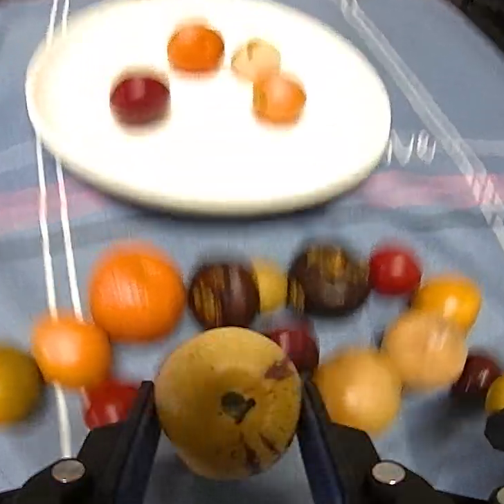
Please report the distance between the lens and the white plate. Tell me briefly. In camera coordinates, the white plate has a depth of 25.8 centimeters.
Is the breadth of the round orange fruit @ column 136, row 291 smaller than 3 centimeters? Write 1 for yes and 0 for no. 0
